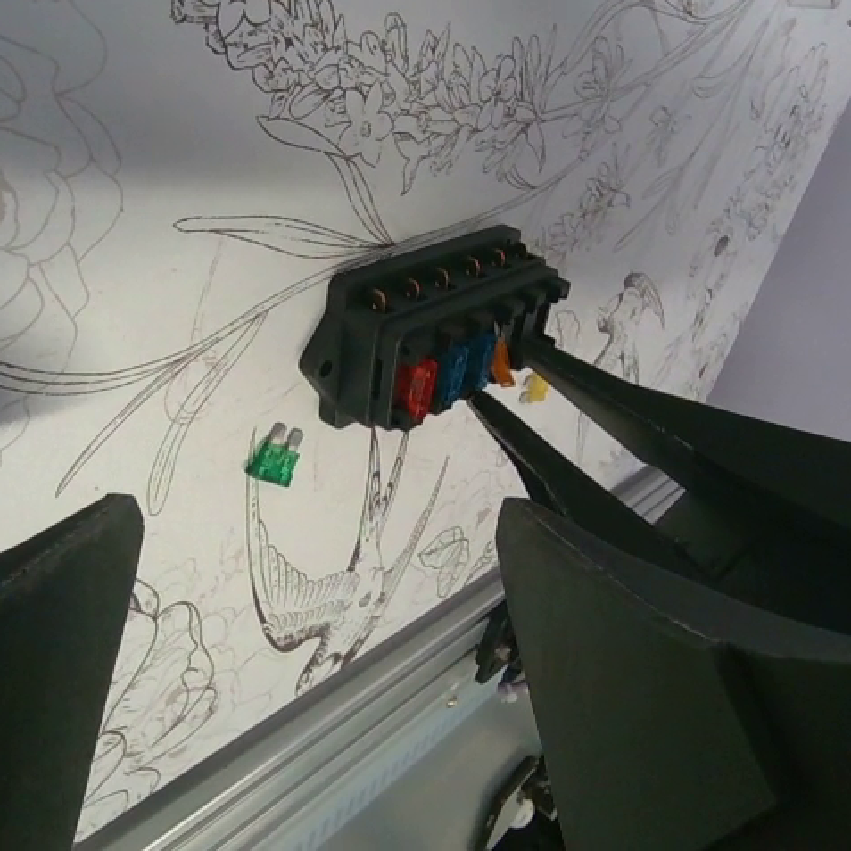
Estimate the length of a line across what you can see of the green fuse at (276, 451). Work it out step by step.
Actual span ≈ 1.8 cm
Edge pixels: (267, 480), (284, 427)
Span in the image = √((284 − 267)² + (480 − 427)²) = 56 px
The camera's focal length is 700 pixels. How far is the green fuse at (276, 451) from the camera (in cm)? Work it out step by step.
Distance = focal length × actual span / span in the image = 700 × 1.8 / 56 = 22.5 cm
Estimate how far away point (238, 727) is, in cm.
29.6
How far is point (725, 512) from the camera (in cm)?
20.8
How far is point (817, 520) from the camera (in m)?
0.17
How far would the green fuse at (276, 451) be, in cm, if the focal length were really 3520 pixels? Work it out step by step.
Distance = focal length × actual span / span in the image = 3520 × 1.8 / 56 = 113.1 cm
